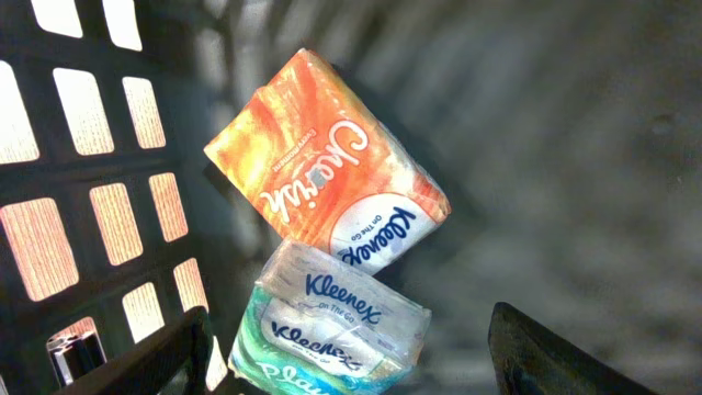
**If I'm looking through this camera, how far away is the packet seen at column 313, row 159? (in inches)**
Around 4.6 inches.

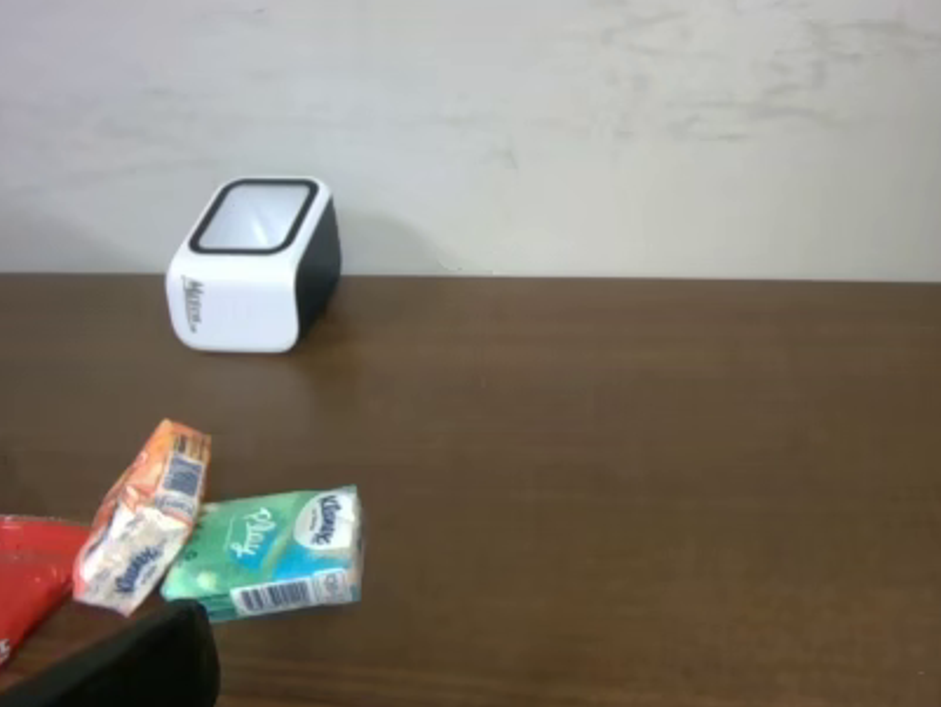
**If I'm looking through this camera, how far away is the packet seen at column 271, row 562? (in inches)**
Around 12.3 inches.

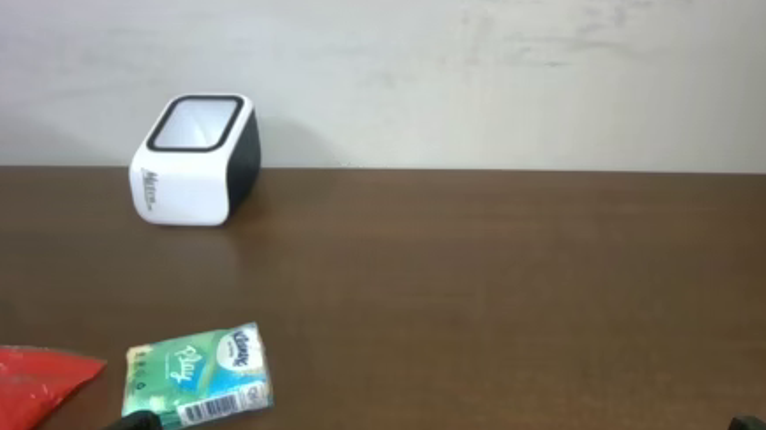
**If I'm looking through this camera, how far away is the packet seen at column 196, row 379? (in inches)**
Around 12.3 inches.

